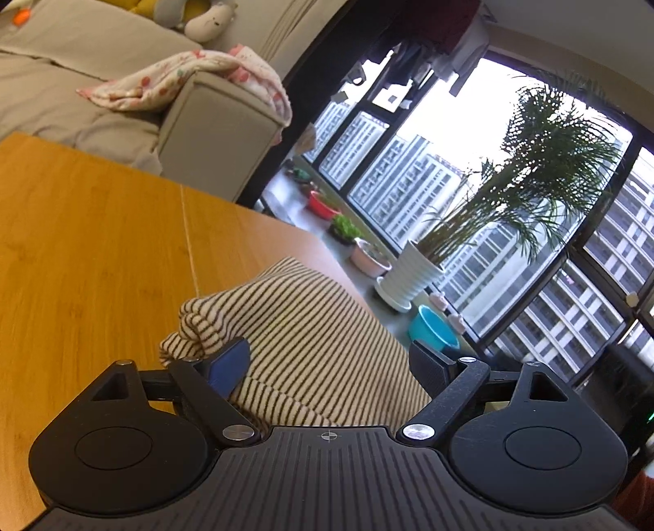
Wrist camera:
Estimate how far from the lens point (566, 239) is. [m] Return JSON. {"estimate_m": 1.60}
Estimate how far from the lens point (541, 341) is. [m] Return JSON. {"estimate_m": 1.69}
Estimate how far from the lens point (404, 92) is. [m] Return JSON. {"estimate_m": 2.65}
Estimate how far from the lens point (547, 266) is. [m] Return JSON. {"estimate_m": 1.68}
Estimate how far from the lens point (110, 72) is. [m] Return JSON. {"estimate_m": 0.72}
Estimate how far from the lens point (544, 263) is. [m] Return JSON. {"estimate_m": 1.71}
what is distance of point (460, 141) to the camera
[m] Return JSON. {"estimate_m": 2.25}
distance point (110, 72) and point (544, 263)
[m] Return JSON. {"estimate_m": 2.56}
